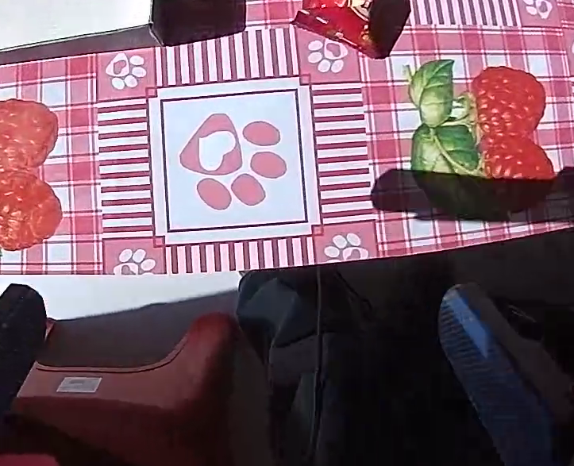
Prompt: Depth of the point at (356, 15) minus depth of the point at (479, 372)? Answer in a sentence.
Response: I'd say 11.2 cm.

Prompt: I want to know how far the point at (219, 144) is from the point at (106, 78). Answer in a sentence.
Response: It comes to 6.5 cm.

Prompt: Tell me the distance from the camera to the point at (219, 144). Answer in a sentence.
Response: It's roughly 22.4 cm from the lens.

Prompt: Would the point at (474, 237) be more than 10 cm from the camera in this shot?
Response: Yes

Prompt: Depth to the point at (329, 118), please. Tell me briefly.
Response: 22.6 cm, roughly.

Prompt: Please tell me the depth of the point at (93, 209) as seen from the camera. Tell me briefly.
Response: Approximately 22.2 cm.

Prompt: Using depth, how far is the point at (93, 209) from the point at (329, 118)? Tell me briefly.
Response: Roughly 12.2 cm in a straight line.

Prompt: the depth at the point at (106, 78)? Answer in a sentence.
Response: I'd estimate 21.5 cm.

